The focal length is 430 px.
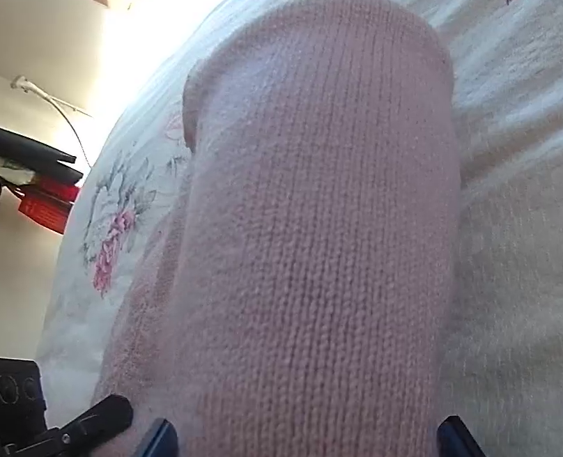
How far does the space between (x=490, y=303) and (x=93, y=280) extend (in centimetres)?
51.3

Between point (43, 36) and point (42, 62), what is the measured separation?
7.89 inches

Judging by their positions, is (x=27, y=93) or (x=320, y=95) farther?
(x=27, y=93)

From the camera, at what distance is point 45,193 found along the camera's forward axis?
211.6cm

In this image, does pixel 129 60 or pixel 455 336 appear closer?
pixel 455 336

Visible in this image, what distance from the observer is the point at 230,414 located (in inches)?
3.71

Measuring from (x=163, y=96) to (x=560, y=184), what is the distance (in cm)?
57.2

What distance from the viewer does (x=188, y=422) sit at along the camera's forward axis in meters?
0.101

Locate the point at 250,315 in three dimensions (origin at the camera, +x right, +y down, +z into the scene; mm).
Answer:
(-8, 21, 105)

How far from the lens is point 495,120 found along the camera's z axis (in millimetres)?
136

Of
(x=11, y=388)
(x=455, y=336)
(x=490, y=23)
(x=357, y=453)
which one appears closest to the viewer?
(x=357, y=453)

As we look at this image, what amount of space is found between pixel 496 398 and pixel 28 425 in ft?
1.013

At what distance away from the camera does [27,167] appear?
6.380ft

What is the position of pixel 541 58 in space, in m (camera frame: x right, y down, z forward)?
(0.090, -0.066, 0.124)

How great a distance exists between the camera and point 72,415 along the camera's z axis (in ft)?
1.312

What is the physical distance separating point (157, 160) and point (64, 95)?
2527 millimetres

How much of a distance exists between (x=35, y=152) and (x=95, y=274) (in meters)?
1.807

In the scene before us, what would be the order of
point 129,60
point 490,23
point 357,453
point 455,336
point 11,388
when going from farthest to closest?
point 129,60
point 11,388
point 490,23
point 455,336
point 357,453

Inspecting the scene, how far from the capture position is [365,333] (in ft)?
0.320

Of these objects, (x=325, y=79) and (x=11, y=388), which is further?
(x=11, y=388)

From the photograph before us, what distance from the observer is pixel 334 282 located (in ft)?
0.341

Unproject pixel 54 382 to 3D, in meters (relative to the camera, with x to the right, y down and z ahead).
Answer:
(-0.324, 0.201, 0.513)

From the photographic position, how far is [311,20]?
0.476ft
